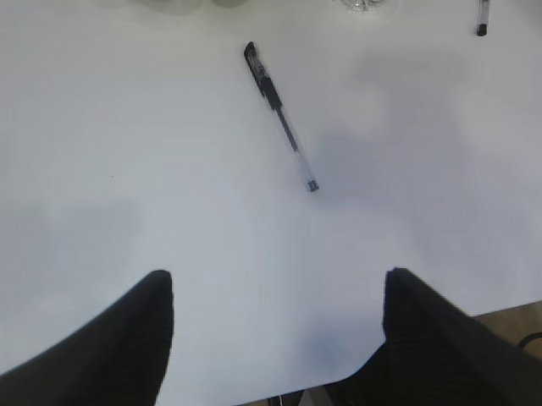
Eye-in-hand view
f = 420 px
distance gripper fingertips→the pen located at [262, 78] in centimeters? Leave out the unit.
Answer: 29.3
